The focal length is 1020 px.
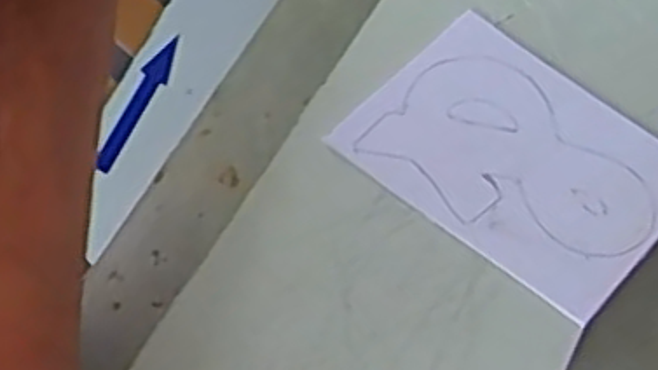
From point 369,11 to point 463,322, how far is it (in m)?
0.158

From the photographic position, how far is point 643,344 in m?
0.372

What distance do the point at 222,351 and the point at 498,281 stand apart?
105 mm

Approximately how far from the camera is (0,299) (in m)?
0.293

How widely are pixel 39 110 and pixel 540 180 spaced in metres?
0.195

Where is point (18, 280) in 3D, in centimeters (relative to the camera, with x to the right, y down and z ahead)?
(-8.8, 2.7, 29.5)

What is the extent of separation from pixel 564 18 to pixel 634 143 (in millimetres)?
72

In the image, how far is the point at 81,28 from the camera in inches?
12.00

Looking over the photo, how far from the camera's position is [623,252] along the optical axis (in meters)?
0.383

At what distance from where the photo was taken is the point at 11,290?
0.965 feet

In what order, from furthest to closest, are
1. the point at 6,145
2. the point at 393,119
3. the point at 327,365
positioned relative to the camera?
the point at 393,119 > the point at 327,365 > the point at 6,145

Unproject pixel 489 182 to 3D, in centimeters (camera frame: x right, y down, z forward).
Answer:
(6.3, -0.1, 39.9)

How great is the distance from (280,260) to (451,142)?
0.085 m

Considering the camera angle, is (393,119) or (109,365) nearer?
(109,365)

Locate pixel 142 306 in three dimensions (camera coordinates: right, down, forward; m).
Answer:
(-0.069, 0.045, 0.384)

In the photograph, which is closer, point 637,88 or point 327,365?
point 327,365

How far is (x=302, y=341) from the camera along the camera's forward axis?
368mm

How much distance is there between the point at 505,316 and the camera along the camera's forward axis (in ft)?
1.219

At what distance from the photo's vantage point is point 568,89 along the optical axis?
0.421 m

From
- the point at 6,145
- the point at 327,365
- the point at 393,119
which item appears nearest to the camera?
the point at 6,145

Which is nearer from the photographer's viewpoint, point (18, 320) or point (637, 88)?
point (18, 320)

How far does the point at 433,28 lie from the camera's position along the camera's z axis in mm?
443

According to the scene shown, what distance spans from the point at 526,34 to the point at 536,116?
0.151 ft
